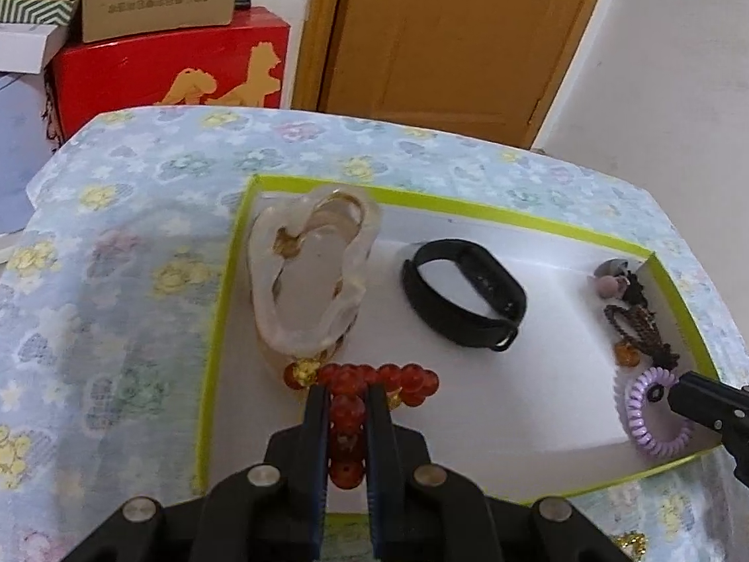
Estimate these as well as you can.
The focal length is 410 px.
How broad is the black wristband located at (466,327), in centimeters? The black wristband located at (466,327): about 6.7 cm.
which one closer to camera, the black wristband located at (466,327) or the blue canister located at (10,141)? The black wristband sits closer.
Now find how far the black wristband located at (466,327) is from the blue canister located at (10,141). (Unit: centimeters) approx 61.6 cm
